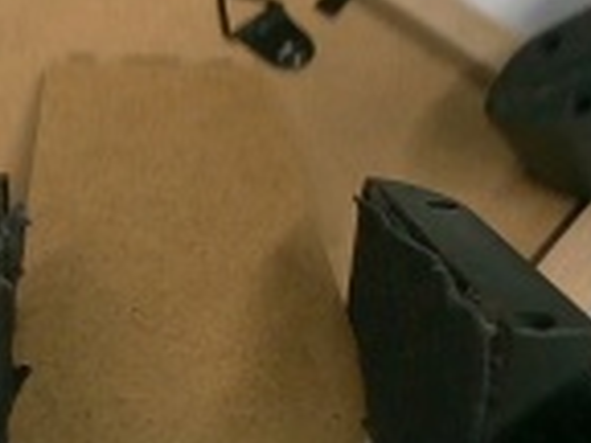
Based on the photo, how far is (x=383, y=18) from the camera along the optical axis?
15.7cm

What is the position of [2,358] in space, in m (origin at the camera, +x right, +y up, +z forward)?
(-0.028, -0.013, 0.083)

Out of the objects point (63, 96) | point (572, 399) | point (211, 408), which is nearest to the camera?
point (572, 399)

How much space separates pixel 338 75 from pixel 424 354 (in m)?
0.074

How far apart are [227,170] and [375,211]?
0.027 m

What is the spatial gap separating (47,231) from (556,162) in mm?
73

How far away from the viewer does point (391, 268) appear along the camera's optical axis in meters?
0.094

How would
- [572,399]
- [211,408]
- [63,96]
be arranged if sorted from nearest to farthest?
[572,399] < [211,408] < [63,96]

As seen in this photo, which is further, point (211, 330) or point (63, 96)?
point (63, 96)

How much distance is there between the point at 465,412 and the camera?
0.078 meters

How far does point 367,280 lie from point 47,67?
70mm

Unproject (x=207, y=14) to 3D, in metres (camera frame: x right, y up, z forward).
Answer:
(-0.015, 0.035, 0.151)

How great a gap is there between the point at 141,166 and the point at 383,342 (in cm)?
4.2

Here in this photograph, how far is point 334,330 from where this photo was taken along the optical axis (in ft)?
0.343

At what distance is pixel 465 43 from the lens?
6.03 inches

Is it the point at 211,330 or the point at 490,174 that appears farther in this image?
the point at 490,174

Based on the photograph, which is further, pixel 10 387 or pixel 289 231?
pixel 289 231

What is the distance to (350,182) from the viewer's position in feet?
0.462

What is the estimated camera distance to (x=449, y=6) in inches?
6.15

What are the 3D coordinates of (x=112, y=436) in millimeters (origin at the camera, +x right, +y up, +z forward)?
(-19, -23, 93)

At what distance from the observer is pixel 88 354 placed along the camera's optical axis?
9.7cm

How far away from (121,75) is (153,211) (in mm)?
35

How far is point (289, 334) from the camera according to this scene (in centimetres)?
10.3
